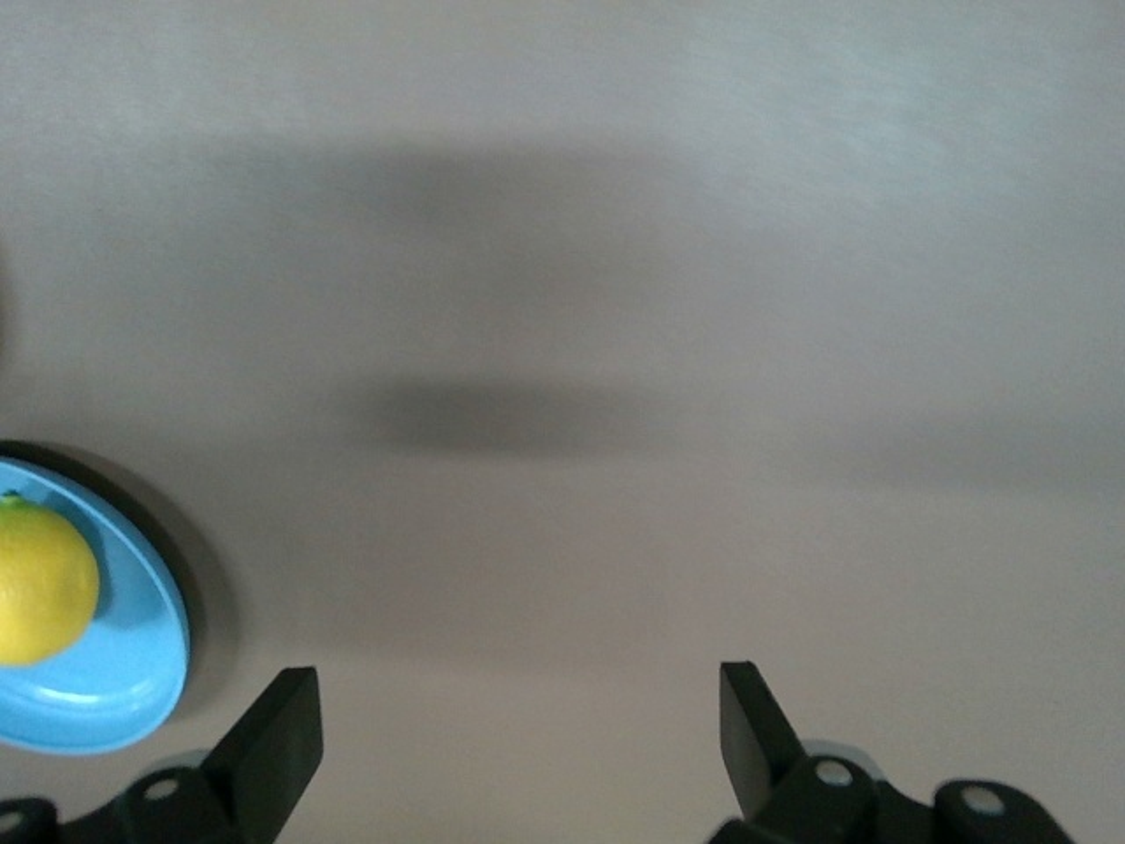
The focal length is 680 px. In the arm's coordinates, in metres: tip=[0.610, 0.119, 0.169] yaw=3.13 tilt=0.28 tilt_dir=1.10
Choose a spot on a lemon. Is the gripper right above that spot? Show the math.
Lemon: pixel (48, 567)
Going straight down, the gripper lands at: (584, 425)
Gap right in the picture ≈ -0.265 m
Gap up in the picture ≈ -0.071 m
Picture right, in the arm's axes = (cos(yaw), sin(yaw)) = (cos(3.13), sin(3.13)) = (-1.000, 0.012)
Picture up, in the arm's axes = (-sin(yaw), cos(yaw)) = (-0.012, -1.000)
Move = gap right · picture right + gap up · picture up = -0.265 · (-1.000, 0.012) + (-0.071) · (-0.012, -1.000) = (0.266, 0.068) m
Target = tip + move = (0.610, 0.119) + (0.266, 0.068) = (0.876, 0.187) m
Length of the move = √(0.266² + 0.068²) = 0.275 m
Lined up (within 0.02 m)? 0.275 ≥ 0.02, so no
